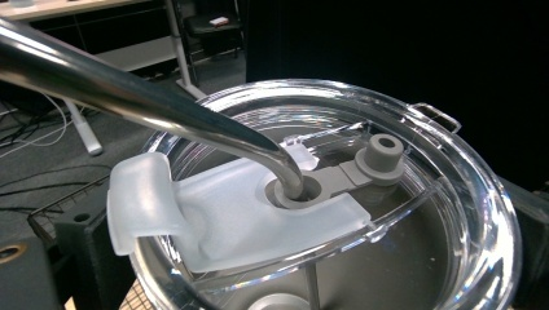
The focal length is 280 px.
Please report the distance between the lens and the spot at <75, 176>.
about 146.6 cm
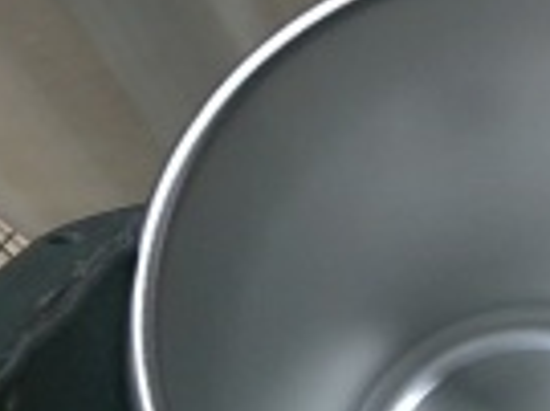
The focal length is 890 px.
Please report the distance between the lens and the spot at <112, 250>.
about 8.5 cm
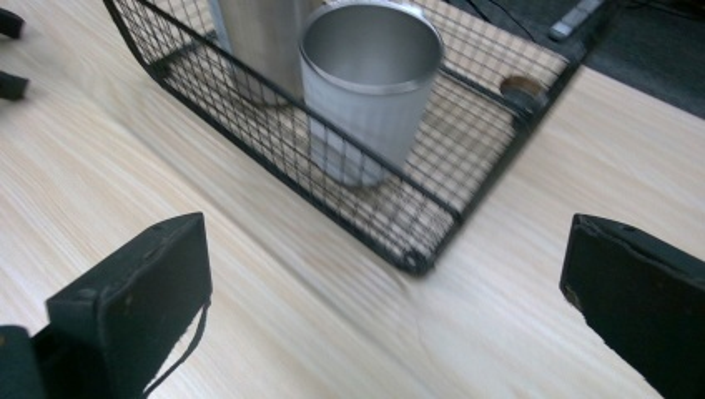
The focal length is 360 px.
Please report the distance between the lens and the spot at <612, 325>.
about 7.4 cm
